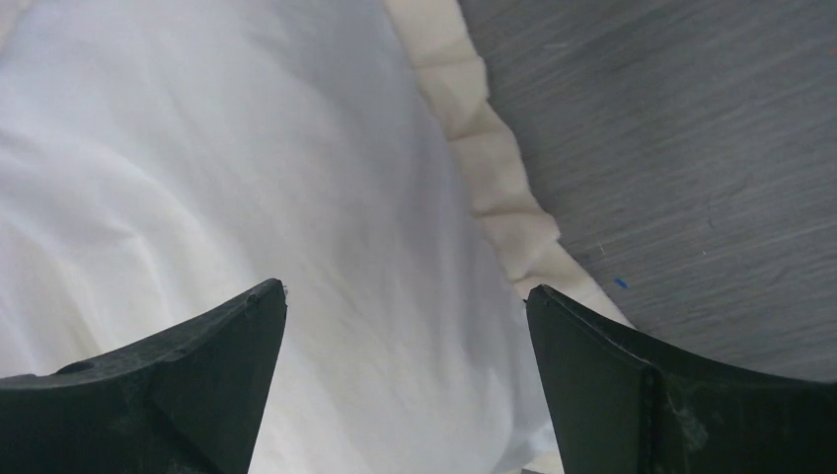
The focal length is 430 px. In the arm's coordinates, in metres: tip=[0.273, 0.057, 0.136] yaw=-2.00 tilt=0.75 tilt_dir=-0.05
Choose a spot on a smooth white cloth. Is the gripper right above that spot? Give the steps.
Smooth white cloth: pixel (247, 178)
Spot straight below the gripper: (468, 239)
Offset right in the picture ≈ -0.124 m
Offset up in the picture ≈ 0.036 m
Picture right, in the arm's axes = (cos(yaw), sin(yaw)) = (cos(-2.00), sin(-2.00)) = (-0.416, -0.909)
Picture up, in the arm's axes = (-sin(yaw), cos(yaw)) = (0.909, -0.416)
Move = offset right × picture right + offset up × picture up = -0.124 × (-0.416, -0.909) + 0.036 × (0.909, -0.416) = (0.084, 0.098) m
New position = tip + move = (0.273, 0.057) + (0.084, 0.098) = (0.357, 0.155) m
Distance to move = √(0.084² + 0.098²) = 0.129 m
Lined up (within 0.02 m)? 0.129 ≥ 0.02, so no
